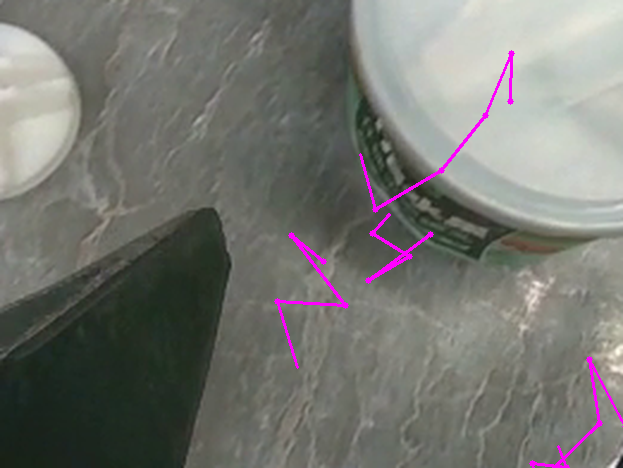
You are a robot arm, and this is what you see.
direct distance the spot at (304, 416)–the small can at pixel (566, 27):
9.8 cm
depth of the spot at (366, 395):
19.4 cm
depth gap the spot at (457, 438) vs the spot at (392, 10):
6.0 cm
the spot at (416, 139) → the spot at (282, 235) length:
7.1 cm
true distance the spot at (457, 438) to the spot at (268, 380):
3.9 cm
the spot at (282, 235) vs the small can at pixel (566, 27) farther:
the spot at (282, 235)
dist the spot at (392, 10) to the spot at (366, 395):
8.9 cm
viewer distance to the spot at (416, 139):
13.2 cm
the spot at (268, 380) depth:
19.5 cm
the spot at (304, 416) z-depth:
19.4 cm
